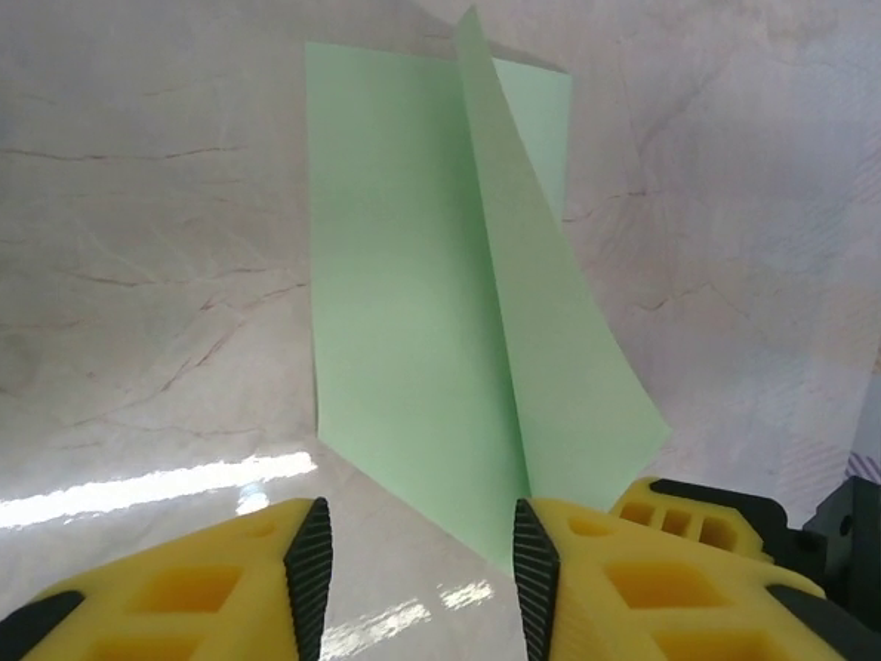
> how far ahead of the gripper tips is the paper near (x=419, y=360) along its axis
Report lengths in meters. A rough figure will do.
0.08
